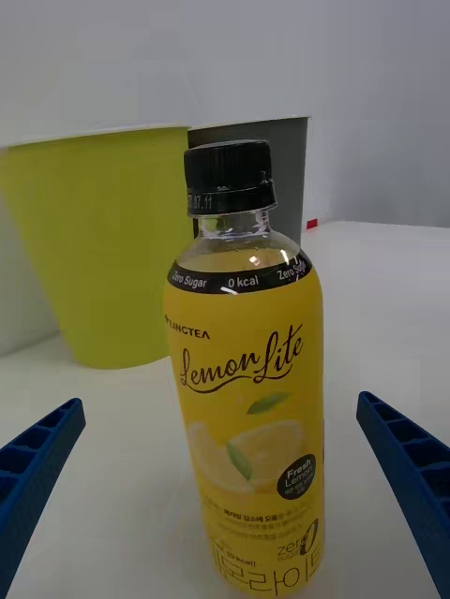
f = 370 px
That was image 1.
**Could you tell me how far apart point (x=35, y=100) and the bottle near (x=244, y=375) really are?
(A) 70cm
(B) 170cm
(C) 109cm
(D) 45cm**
(D) 45cm

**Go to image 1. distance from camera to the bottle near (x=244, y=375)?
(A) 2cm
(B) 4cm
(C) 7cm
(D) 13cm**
(D) 13cm

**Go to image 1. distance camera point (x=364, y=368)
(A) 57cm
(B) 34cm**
(B) 34cm

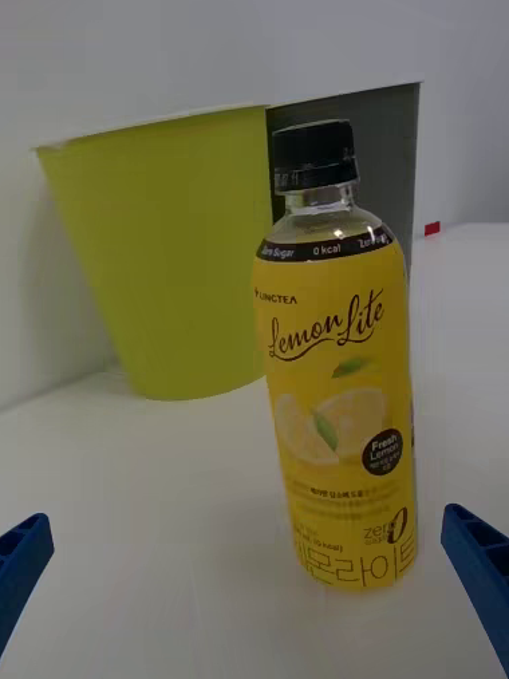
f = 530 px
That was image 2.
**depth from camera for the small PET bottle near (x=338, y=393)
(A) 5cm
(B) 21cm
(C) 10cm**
(B) 21cm

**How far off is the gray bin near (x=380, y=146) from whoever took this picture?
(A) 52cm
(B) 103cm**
(A) 52cm

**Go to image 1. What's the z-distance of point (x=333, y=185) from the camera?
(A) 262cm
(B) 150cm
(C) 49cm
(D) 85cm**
(D) 85cm

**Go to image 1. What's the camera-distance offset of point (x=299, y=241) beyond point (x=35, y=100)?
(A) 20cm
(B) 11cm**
(B) 11cm

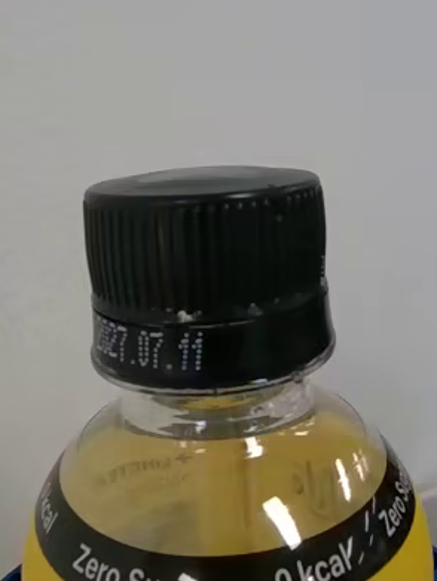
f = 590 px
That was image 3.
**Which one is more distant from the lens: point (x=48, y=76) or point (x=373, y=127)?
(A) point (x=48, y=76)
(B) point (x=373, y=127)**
(B) point (x=373, y=127)

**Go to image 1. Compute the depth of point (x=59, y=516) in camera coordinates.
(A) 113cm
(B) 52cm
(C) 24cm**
(C) 24cm

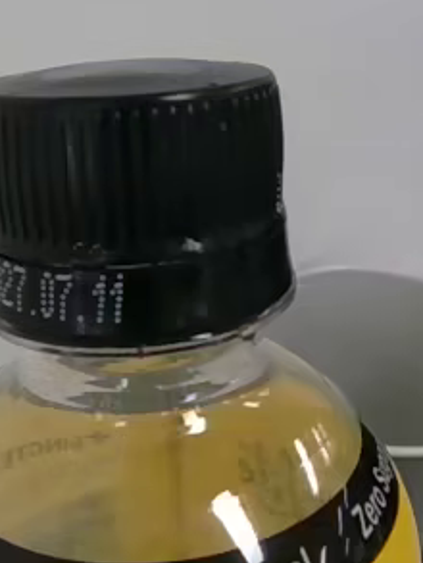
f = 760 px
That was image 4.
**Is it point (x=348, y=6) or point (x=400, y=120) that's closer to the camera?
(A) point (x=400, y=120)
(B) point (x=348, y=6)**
(B) point (x=348, y=6)

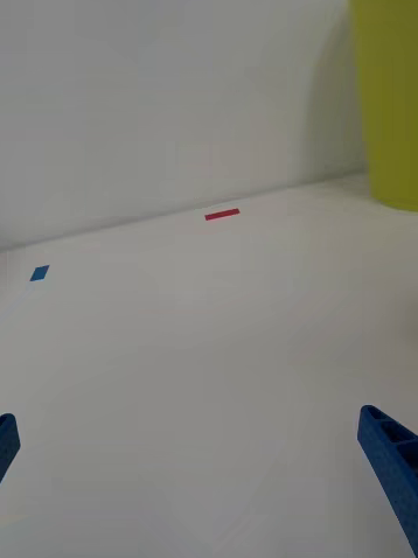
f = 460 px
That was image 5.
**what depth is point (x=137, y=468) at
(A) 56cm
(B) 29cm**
(B) 29cm

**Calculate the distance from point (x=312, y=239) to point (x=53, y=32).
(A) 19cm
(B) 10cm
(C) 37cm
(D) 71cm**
(C) 37cm

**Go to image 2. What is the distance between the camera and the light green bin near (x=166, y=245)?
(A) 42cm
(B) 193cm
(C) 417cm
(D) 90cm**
(A) 42cm

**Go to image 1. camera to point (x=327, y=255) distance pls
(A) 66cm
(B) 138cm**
(A) 66cm

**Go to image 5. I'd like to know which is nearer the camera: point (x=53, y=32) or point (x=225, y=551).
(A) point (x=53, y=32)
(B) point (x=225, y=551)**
(B) point (x=225, y=551)

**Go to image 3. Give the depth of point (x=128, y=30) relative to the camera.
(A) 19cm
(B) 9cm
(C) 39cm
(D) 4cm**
(A) 19cm

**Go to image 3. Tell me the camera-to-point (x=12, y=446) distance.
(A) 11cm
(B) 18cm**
(B) 18cm

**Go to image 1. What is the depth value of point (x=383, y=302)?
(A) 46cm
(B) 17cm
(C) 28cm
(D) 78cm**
(A) 46cm

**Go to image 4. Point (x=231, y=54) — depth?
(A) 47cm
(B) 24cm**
(A) 47cm

